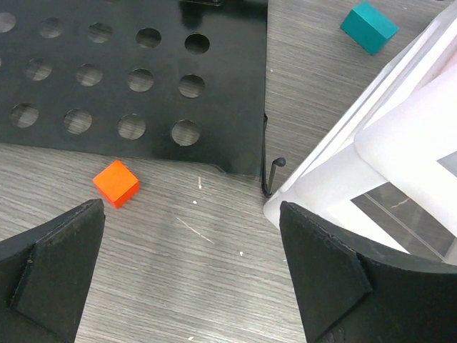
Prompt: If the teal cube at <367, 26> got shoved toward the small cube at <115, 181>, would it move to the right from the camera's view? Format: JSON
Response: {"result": "no"}

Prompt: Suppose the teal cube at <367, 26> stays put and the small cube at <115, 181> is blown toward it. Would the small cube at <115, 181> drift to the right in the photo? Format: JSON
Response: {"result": "yes"}

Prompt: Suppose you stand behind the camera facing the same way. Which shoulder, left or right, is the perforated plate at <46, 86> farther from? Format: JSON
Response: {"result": "right"}

